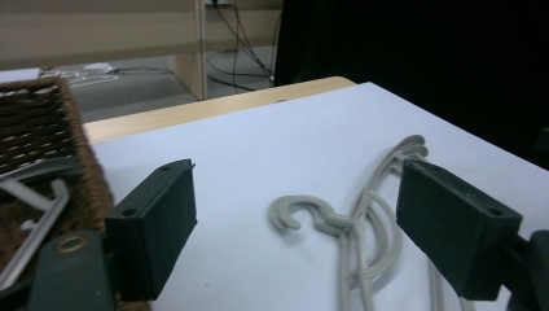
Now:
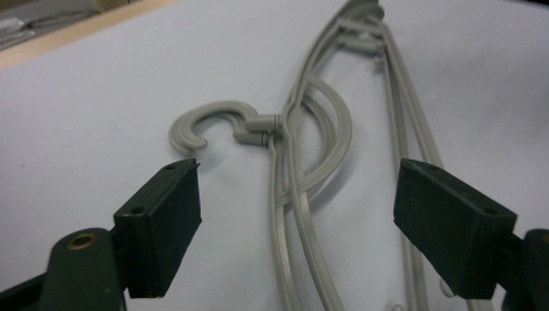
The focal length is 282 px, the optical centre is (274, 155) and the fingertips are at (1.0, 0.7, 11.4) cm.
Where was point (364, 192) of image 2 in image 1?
[406, 291]
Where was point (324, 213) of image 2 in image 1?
[377, 298]
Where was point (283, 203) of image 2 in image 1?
[349, 283]
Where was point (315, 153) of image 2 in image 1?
[372, 251]
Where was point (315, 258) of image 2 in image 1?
out of view
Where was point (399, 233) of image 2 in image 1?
out of view
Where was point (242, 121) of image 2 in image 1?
[320, 214]
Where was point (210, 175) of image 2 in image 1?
[294, 249]
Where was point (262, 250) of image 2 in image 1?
out of view
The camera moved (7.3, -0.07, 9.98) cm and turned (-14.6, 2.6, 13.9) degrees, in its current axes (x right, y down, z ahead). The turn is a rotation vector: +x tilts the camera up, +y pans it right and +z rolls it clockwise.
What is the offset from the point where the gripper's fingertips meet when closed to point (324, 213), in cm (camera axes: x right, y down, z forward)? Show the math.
In image 1: (377, 298)
Lens distortion: small
Without the rotation = (377, 298) rotated by (14.6, -2.6, -13.9) degrees = (376, 192)
Disparity in x = 376 - 324 = 52 px
Pixels from centre = 376 - 274 = 102 px
Depth = (focal length * move right - pixels from centre * move ahead) / disparity = (282 * 7.3 - 102 * 9.98) / 52 = (2058.6 - 1017.96) / 52 = 1040.64 / 52 = 20.0 cm
Right of the camera = (x - centre x) * depth / focal length = (324 - 274) * 20.0 / 282 = 3.5 cm
Down from the camera = (y - centre y) * depth / focal length = (213 - 155) * 20.0 / 282 = 4.1 cm
Offset = (right, down, depth) - fingertips = (3.5, 4.1, 20.0) - (1.0, 0.7, 11.4) = (2.5, 3.4, 8.6) cm
If I closed now, would that point be between the fingertips? no
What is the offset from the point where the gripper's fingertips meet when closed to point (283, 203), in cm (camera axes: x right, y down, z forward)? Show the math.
In image 1: (349, 283)
Lens distortion: small
Without the rotation = (349, 283) rotated by (14.6, -2.6, -13.9) degrees = (349, 185)
Disparity in x = 349 - 283 = 66 px
Pixels from centre = 349 - 274 = 75 px
Depth = (focal length * move right - pixels from centre * move ahead) / disparity = (282 * 7.3 - 75 * 9.98) / 66 = (2058.6 - 748.5) / 66 = 1310.1 / 66 = 19.8 cm
Right of the camera = (x - centre x) * depth / focal length = (283 - 274) * 19.8 / 282 = 0.6 cm
Down from the camera = (y - centre y) * depth / focal length = (203 - 155) * 19.8 / 282 = 3.4 cm
Offset = (right, down, depth) - fingertips = (0.6, 3.4, 19.8) - (1.0, 0.7, 11.4) = (-0.4, 2.7, 8.4) cm
If I closed now, would that point be between the fingertips? no
